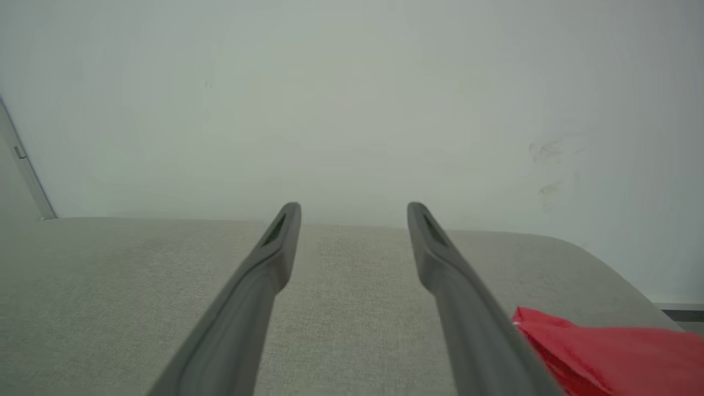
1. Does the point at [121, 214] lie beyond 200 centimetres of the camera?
no
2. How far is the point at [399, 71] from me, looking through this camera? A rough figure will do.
54 centimetres.
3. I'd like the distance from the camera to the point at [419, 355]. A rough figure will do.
I'd estimate 24 centimetres.
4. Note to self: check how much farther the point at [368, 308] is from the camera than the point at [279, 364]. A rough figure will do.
The point at [368, 308] is 6 centimetres farther back.
